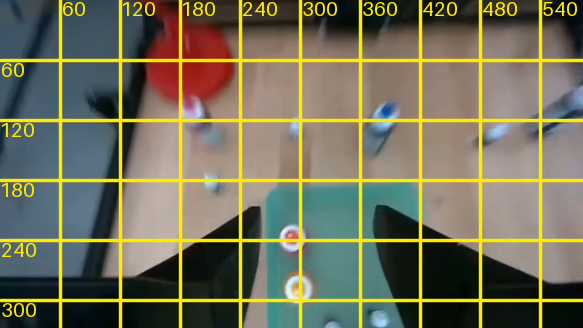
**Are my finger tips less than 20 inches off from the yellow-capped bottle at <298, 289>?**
Yes.

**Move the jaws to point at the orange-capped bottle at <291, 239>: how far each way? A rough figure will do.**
Slide 1 inch to the left and 6 inches down.

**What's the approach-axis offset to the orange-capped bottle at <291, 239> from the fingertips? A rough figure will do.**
About 9 inches, forward only.

